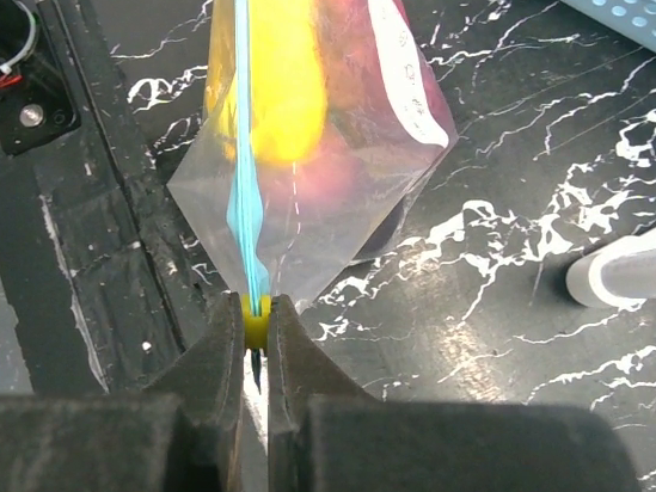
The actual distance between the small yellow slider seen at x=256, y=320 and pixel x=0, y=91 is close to 41cm.
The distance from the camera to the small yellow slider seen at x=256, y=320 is 12cm.
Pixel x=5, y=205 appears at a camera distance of 39cm.
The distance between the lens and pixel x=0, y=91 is 40cm.
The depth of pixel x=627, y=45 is 39cm.
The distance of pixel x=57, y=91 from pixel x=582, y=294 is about 42cm.
